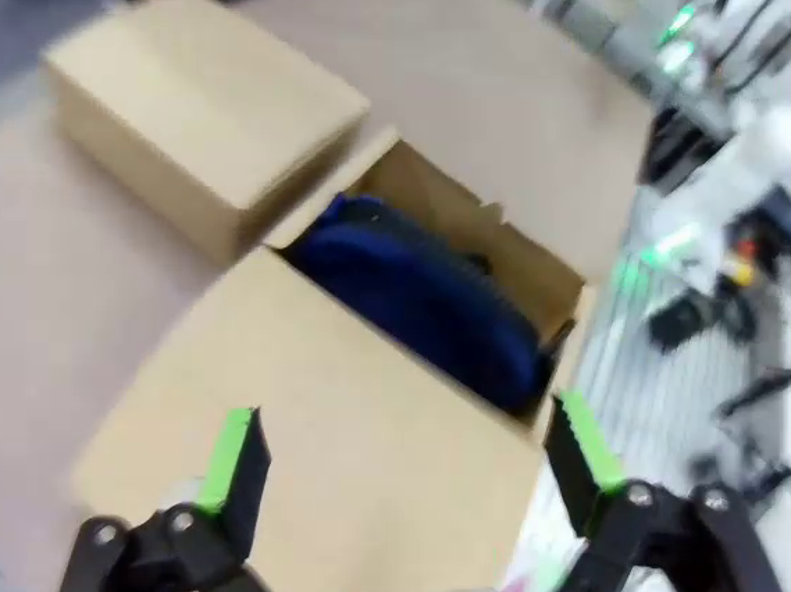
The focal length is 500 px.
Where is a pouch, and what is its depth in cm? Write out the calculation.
Location: (410, 295)
Opposite edges: (317, 220), (549, 373)
Size in pixels = sqrt((549 - 317)^2 + (373 - 220)^2) = 278 px
Real size: about 21.4 cm
Distance from the camera = focal length * real size / size in pixels = 500 * 21.4 / 278 = 38.5 cm
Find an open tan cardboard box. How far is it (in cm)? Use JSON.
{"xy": [355, 455], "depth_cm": 27.8}
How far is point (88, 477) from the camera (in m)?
0.23
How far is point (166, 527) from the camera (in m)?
0.09
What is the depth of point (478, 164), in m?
0.59
